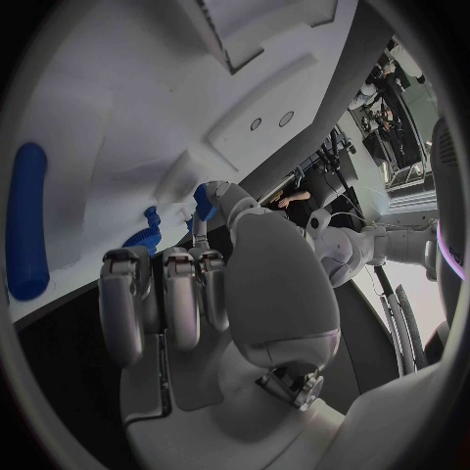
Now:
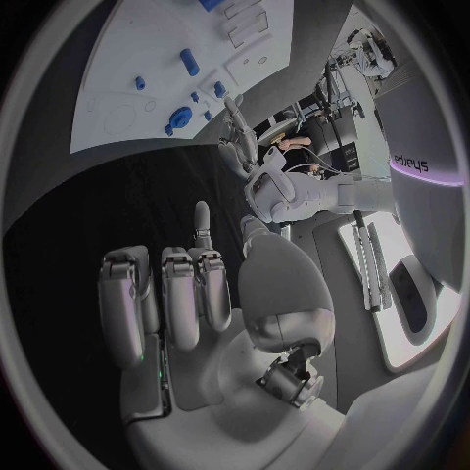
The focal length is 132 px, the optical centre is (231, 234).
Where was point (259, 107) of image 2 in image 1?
[265, 182]
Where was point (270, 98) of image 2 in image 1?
[277, 170]
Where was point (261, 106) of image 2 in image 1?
[267, 180]
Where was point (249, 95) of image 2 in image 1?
[252, 176]
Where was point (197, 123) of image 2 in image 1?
[176, 235]
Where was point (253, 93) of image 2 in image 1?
[257, 172]
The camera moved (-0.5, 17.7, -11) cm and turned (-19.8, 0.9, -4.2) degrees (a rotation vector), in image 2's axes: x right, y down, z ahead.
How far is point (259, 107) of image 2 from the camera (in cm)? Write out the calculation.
Match in image 1: (265, 182)
Lens distortion: too large to triangulate
Estimated depth ≈ 46.3 cm
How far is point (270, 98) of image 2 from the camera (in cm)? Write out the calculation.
Match in image 1: (277, 170)
Lens distortion: too large to triangulate
Estimated depth ≈ 42.0 cm
